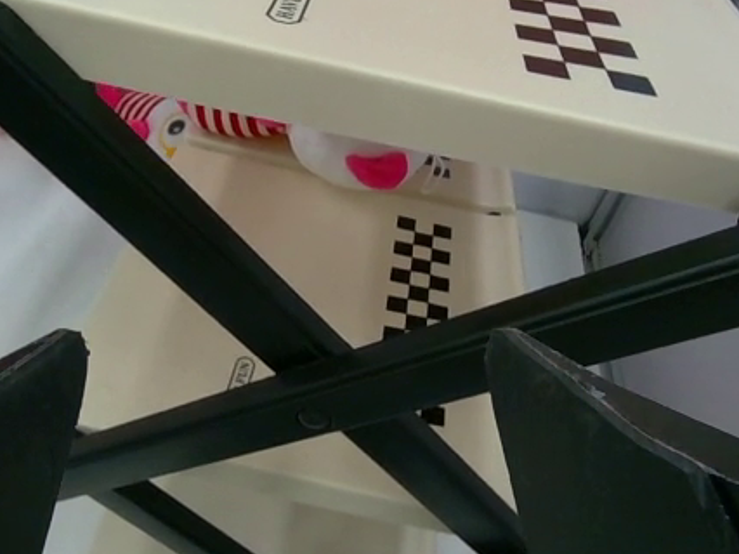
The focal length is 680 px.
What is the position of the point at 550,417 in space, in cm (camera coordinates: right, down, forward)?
(3.0, 2.3, 11.8)

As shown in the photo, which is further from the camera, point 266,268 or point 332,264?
point 332,264

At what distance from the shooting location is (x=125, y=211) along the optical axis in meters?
0.190

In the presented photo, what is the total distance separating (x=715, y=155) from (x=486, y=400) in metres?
0.210

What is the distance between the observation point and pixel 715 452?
0.088m

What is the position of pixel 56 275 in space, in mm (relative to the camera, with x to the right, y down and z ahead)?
(-313, -1, 652)

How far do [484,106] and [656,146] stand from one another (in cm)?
4.4

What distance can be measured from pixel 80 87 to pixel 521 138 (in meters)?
0.117

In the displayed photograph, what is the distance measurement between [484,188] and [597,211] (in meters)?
0.432

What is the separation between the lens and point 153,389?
322 mm

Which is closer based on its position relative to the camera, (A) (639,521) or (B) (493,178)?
(A) (639,521)

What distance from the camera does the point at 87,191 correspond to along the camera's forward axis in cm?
18.6

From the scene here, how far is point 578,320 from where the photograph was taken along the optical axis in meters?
0.185

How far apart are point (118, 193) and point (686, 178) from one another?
15.2 centimetres

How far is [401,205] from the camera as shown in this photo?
467mm

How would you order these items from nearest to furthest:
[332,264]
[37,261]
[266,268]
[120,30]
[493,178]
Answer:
1. [120,30]
2. [266,268]
3. [332,264]
4. [493,178]
5. [37,261]

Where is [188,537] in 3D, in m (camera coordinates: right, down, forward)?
(-0.091, 0.130, 0.336)

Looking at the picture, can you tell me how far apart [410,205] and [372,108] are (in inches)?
11.60

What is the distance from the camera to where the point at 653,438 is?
0.092 metres

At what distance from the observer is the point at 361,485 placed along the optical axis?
0.313 meters

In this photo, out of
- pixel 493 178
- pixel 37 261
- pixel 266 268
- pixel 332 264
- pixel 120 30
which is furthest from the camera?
pixel 37 261

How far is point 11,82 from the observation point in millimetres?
163

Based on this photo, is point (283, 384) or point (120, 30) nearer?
point (120, 30)
